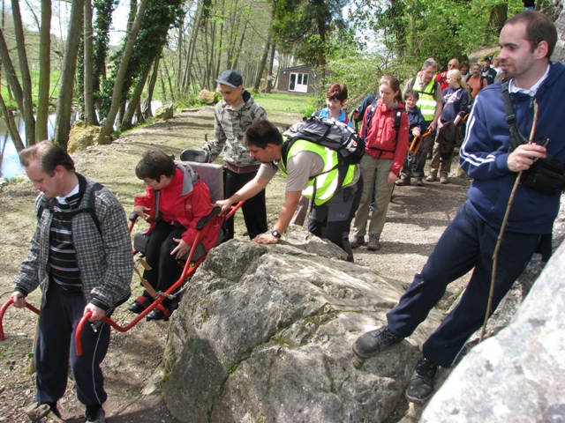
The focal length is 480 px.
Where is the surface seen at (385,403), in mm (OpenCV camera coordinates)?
(556, 1038, 2572)

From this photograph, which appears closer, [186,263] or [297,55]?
[186,263]

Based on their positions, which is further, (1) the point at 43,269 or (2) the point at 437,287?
(1) the point at 43,269

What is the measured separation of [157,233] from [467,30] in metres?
12.0

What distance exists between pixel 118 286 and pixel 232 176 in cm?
239

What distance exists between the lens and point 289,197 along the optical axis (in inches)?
152

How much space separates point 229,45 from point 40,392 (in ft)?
142

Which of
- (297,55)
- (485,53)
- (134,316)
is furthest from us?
(297,55)

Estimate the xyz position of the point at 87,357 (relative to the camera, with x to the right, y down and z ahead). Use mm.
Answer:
(-1249, 937, 3053)

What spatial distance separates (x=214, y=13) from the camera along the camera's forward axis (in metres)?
35.9

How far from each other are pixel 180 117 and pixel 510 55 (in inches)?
781

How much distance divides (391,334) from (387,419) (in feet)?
1.46

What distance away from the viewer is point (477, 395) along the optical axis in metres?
1.39

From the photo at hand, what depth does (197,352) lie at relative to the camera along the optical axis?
3199mm

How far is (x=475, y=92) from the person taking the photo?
800 centimetres

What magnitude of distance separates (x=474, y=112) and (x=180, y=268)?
2.96 meters

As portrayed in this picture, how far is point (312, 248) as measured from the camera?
14.1ft

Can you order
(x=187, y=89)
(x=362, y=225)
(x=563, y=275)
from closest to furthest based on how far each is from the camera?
(x=563, y=275) < (x=362, y=225) < (x=187, y=89)

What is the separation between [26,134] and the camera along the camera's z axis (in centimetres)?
1080

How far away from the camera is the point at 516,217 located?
2238mm

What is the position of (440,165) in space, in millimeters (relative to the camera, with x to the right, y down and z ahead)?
(2980, -876, 9000)

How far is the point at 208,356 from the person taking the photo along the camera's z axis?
3137 mm

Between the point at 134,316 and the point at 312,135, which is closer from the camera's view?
the point at 312,135
